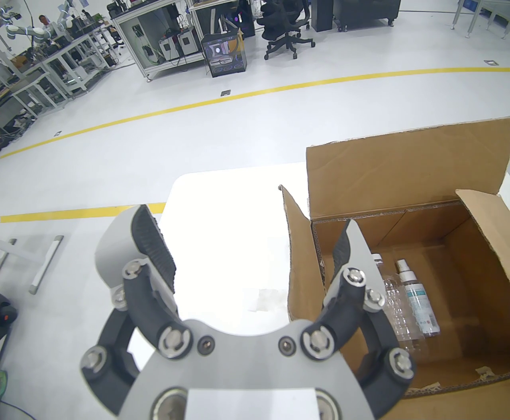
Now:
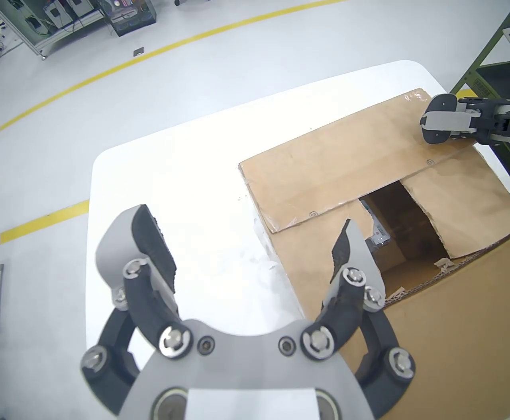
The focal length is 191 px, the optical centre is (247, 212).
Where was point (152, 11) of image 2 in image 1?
[244, 61]
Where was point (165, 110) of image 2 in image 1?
[235, 145]
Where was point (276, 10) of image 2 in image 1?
[354, 75]
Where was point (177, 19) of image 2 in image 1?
[263, 71]
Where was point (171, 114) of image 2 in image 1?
[239, 149]
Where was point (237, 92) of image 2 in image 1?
[302, 142]
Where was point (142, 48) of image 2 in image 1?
[229, 91]
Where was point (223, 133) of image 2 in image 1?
[289, 183]
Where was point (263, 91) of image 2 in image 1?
hidden
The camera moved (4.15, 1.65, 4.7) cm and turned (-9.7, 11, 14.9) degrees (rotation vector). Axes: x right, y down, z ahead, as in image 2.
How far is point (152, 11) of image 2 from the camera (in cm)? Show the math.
Same point in image 1: (244, 61)
Lens distortion: too large to triangulate
Depth ≈ 191.2 cm
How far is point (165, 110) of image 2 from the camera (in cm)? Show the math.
Same point in image 1: (235, 145)
Lens distortion: small
Without the rotation = (235, 145) rotated by (9.7, -11, -14.9) degrees = (171, 114)
Disparity in x = 171 − 165 = 6 px, too small to triangulate
Depth ≈ 143.8 cm
